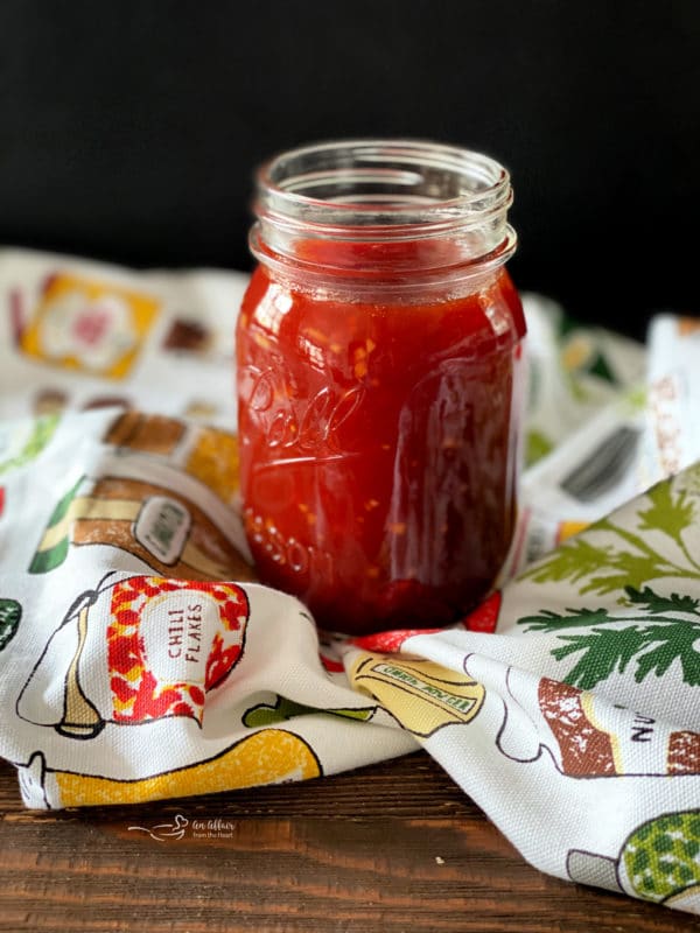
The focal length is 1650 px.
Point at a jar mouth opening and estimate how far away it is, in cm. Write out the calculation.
Position in the image: (380, 188)
Edge pixels: (257, 188), (509, 188)
Size in the image = 509 - 257 = 252 px
Real size ≈ 7.1 cm
Distance = focal length × real size / size in the image = 1650 × 7.1 / 252 = 46.5 cm
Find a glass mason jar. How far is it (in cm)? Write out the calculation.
Position in the image: (380, 381)
Edge pixels: (380, 140), (380, 626)
Size in the image = 626 - 140 = 486 px
Real size ≈ 12.6 cm
Distance = focal length × real size / size in the image = 1650 × 12.6 / 486 = 42.8 cm
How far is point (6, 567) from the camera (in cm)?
44.1
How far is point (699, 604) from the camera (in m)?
0.41
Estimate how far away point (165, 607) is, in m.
0.41
